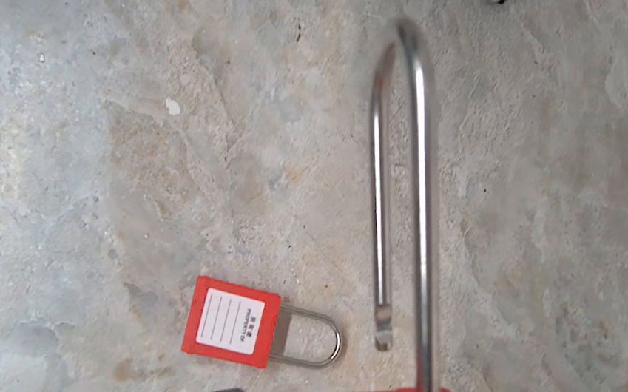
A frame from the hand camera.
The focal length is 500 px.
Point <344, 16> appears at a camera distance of 32.5 cm.
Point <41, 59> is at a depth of 28.6 cm.
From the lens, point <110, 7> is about 29.8 cm away.
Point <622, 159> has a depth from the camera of 35.4 cm.
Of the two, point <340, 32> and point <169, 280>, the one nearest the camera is point <169, 280>.
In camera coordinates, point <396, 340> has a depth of 29.8 cm.
